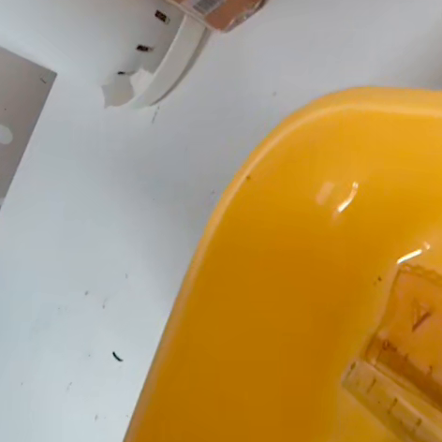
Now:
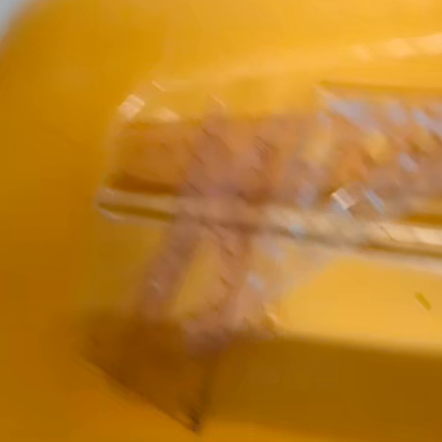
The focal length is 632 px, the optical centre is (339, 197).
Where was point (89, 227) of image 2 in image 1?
[328, 391]
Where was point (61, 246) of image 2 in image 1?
[288, 414]
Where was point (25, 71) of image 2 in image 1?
[289, 193]
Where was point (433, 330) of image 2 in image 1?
out of view
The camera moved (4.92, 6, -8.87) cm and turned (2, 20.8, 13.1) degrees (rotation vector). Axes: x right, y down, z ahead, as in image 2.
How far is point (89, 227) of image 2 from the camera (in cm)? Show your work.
In image 1: (328, 391)
Lens distortion: small, but non-square pixels can throw off triangulation
Depth ≈ 27.6 cm
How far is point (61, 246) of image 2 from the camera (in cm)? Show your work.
In image 1: (288, 414)
Lens distortion: small, but non-square pixels can throw off triangulation
Depth ≈ 26.7 cm
